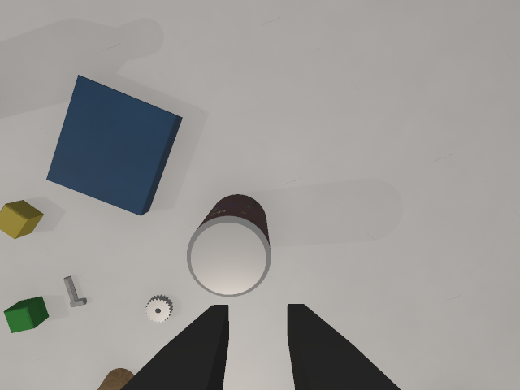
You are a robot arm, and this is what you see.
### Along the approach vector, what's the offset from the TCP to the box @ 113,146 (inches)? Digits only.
8.0

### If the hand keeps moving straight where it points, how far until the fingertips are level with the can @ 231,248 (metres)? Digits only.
0.111

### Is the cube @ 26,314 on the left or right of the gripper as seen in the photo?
left

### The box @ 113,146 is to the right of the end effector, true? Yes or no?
No.

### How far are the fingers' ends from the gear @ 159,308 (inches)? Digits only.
10.9

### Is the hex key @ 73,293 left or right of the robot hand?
left

